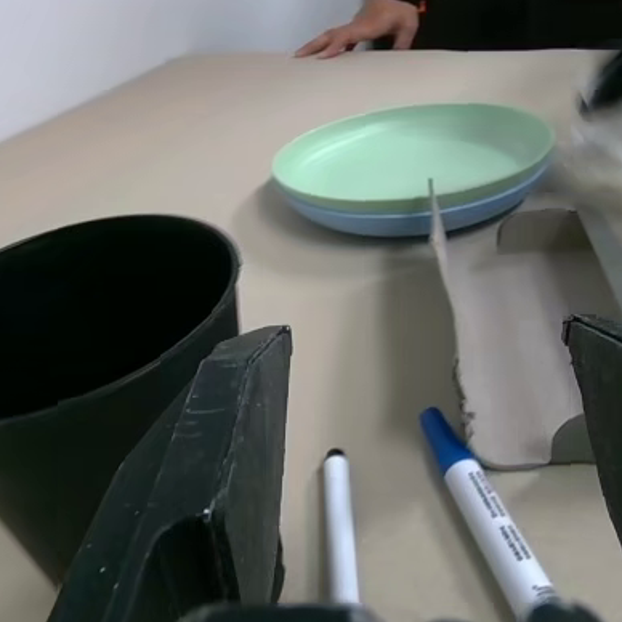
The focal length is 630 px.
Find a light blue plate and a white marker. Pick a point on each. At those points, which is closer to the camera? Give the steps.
Light blue plate: pixel (371, 225), depth: about 35.5 cm
White marker: pixel (528, 589), depth: about 17.0 cm
Comparison: 17.0 < 35.5
Closer: white marker
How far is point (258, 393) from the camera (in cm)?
7.8
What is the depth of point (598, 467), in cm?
9.3
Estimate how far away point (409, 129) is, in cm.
49.6
